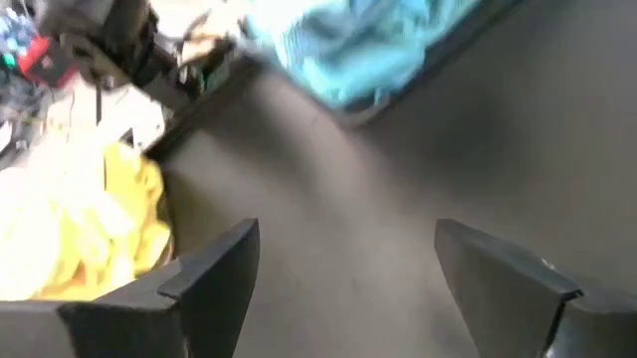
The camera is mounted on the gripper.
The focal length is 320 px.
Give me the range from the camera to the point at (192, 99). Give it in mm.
approximately 354 millimetres
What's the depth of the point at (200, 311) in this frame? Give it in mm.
approximately 65 millimetres
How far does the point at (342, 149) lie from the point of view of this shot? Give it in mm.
approximately 252 millimetres
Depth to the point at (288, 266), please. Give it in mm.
approximately 237 millimetres
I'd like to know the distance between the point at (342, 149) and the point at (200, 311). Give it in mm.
approximately 198 millimetres
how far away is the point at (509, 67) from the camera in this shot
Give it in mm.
approximately 210 millimetres
